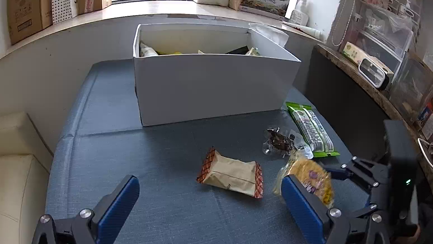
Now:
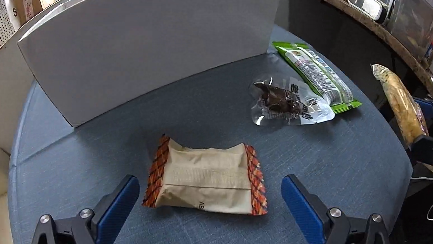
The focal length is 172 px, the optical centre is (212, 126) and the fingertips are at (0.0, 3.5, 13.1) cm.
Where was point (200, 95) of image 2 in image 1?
[233, 129]
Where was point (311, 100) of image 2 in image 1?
[301, 146]
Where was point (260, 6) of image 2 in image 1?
[284, 70]
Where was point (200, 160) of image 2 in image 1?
[232, 163]
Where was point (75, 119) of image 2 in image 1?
[147, 121]
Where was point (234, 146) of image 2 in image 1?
[250, 161]
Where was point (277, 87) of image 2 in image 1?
[281, 134]
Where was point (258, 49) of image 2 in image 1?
[275, 105]
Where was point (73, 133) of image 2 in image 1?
[142, 129]
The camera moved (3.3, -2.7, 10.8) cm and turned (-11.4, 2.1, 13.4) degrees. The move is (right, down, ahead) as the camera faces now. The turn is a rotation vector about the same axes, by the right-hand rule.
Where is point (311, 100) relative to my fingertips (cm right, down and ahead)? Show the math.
Match in image 1: (301, 146)
Lens distortion: too large to triangulate
Depth by eye ~ 17.5 cm
Right of the camera ~ 11.6 cm
Down from the camera ~ -3.1 cm
From the fingertips = (right, down, depth) - fingertips = (11.6, -3.1, 17.5) - (0.0, 3.5, 13.1) = (11.6, -6.6, 4.4) cm
Would closing now pinch that exact spot? no
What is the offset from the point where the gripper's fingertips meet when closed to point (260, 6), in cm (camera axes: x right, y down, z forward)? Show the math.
Match in image 1: (284, 70)
Lens distortion: too large to triangulate
Depth by eye ~ 16.4 cm
Right of the camera ~ 5.8 cm
Down from the camera ~ -14.5 cm
From the fingertips = (right, down, depth) - fingertips = (5.8, -14.5, 16.4) - (0.0, 3.5, 13.1) = (5.8, -18.0, 3.3) cm
Would closing now pinch that exact spot? no
